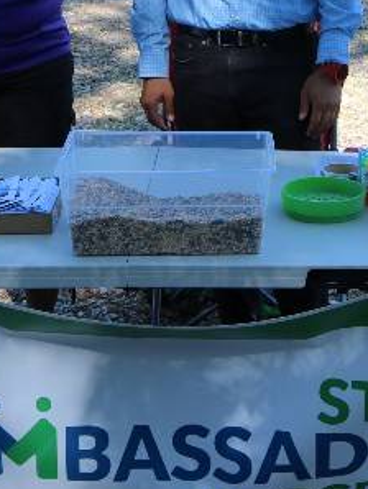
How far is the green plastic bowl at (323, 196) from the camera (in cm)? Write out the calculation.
Edges: (280, 199), (365, 199)
Physical size ≈ 18.0 cm
Size in the image = 365 − 280 = 85 px
Focal length ≈ 1420 px
Depth = focal length × physical size / size in the image = 1420 × 18.0 / 85 = 300.7 cm
